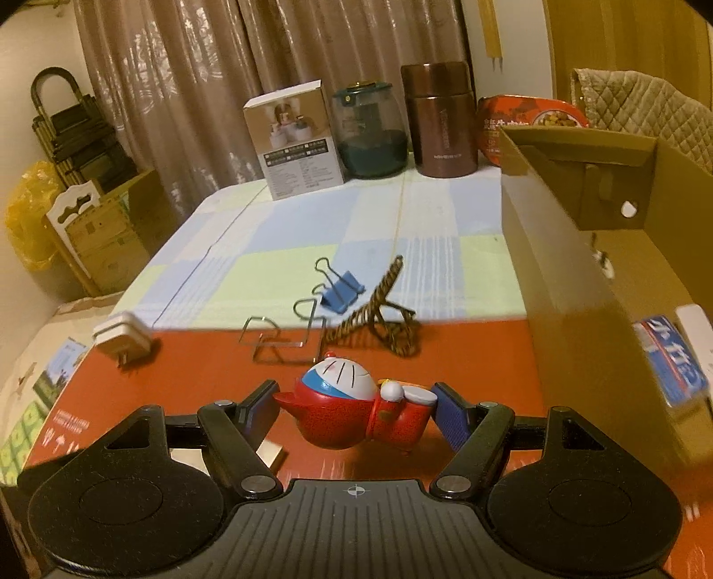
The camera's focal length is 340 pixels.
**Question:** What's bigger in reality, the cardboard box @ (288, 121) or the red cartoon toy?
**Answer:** the cardboard box

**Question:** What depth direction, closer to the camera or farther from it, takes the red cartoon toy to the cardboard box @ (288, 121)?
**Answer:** farther

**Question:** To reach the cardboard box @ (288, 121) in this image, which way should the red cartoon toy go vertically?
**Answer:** up

